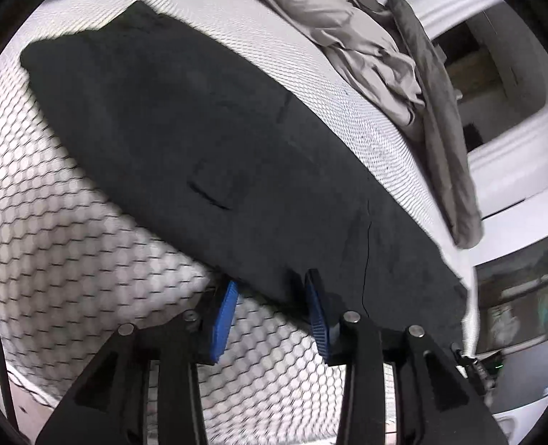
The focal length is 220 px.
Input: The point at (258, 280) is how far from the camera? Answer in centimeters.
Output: ~12.9 cm
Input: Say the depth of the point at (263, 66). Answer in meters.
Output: ~0.255 m
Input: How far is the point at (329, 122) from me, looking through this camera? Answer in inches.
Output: ~12.0 in
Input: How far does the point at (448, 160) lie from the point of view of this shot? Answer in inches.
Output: ~20.1 in
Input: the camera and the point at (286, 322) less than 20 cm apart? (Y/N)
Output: Y
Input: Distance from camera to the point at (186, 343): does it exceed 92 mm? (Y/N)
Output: N
